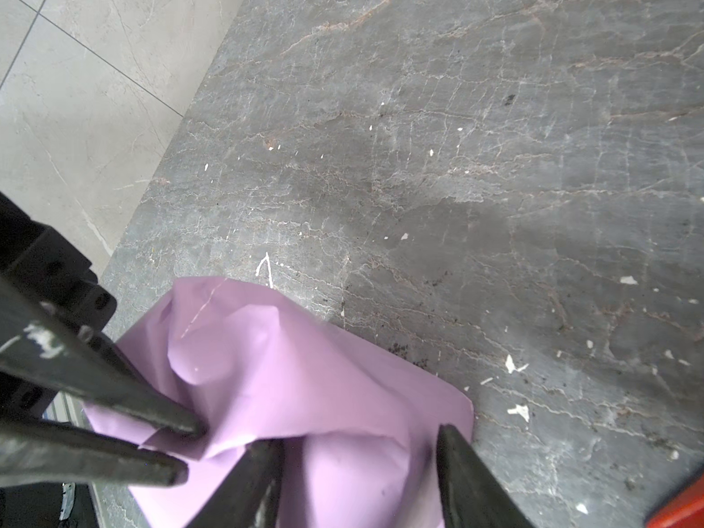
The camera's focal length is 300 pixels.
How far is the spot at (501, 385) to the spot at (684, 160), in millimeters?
154 mm
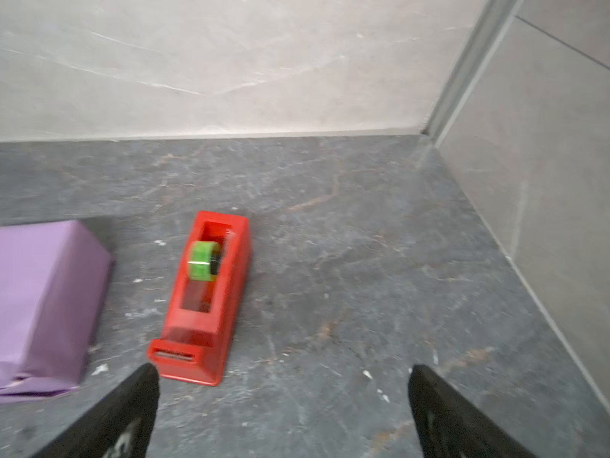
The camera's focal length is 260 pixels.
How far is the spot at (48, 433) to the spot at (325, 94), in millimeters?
545 mm
